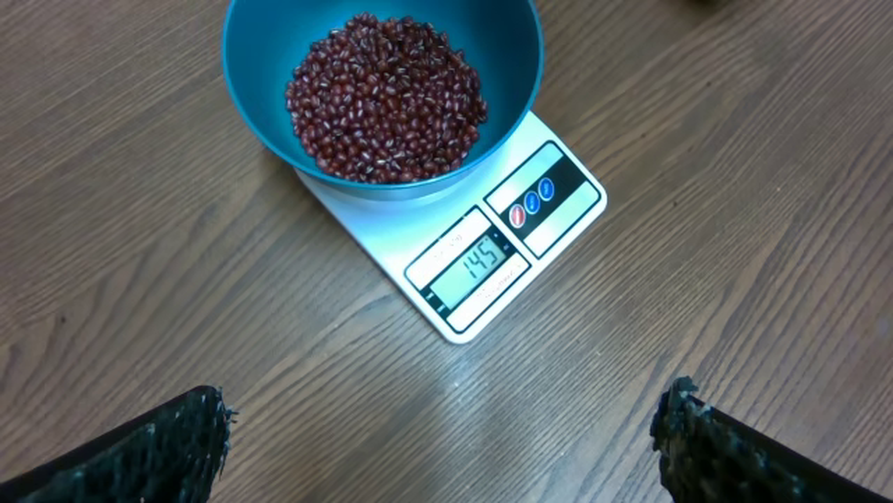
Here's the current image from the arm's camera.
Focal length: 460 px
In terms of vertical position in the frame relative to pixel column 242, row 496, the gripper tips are further up.
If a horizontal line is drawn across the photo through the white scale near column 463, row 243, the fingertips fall below it.
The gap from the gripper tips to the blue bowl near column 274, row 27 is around 259 millimeters.
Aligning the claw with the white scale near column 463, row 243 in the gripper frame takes 10 millimeters to the right and 53 millimeters down.
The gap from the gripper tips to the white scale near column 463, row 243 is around 206 millimeters.
